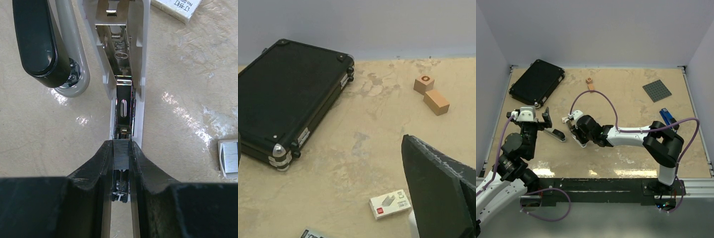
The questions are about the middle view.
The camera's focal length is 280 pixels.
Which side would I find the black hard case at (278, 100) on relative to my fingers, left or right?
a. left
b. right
a. left
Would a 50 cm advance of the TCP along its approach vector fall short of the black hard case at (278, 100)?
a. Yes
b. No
b. No
